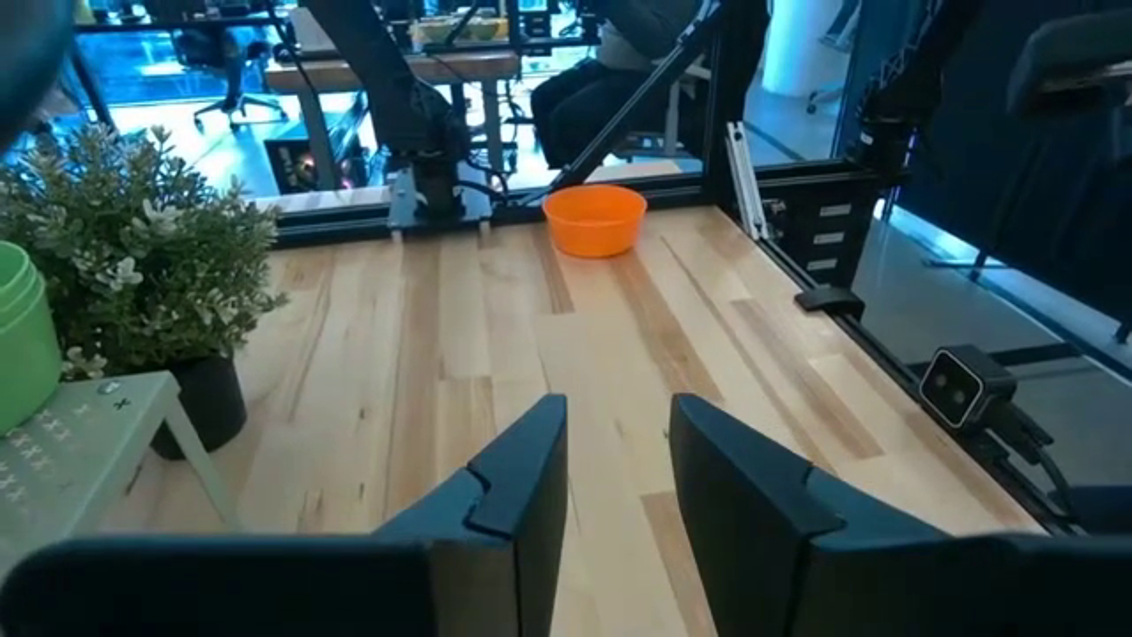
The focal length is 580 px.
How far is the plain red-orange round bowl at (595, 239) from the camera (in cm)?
64.9
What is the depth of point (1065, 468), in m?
1.46
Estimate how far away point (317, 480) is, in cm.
39.2
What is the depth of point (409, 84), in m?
0.59
